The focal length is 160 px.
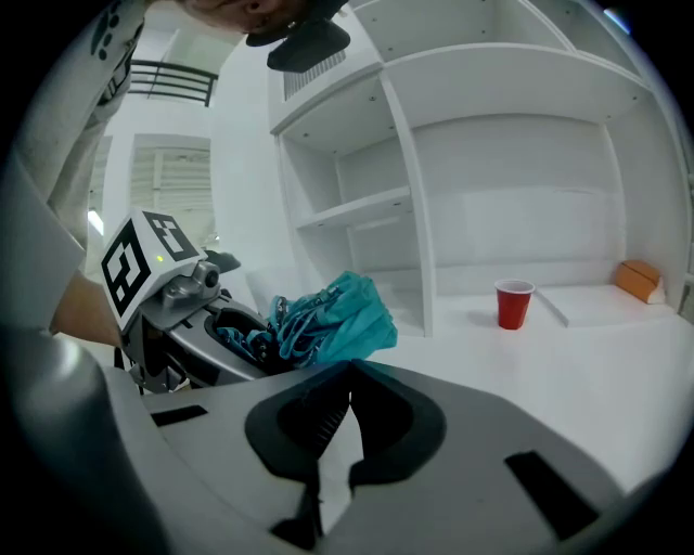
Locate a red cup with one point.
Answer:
[512, 305]

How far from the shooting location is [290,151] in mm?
333

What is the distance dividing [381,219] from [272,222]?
598 mm

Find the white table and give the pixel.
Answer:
[607,370]

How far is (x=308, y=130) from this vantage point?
31.6cm

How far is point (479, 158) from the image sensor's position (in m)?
0.310

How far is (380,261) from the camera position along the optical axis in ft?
1.774

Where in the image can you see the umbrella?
(331, 315)

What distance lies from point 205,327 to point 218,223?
167.6 cm

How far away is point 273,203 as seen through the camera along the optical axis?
0.757 metres

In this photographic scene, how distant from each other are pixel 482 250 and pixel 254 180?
114.4 cm

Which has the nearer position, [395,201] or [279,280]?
[395,201]

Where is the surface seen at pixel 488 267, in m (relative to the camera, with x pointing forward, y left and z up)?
(0.369, -0.385, 0.031)

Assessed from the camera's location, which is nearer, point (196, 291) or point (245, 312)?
point (196, 291)

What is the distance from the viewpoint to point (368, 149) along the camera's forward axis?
0.438 m

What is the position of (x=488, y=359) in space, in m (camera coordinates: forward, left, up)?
(0.180, -0.203, -0.118)

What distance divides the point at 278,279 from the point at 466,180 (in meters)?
0.951

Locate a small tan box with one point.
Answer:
(639,279)

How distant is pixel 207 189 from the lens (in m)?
2.156

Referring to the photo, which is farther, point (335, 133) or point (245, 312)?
point (335, 133)

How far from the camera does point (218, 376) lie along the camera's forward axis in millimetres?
87
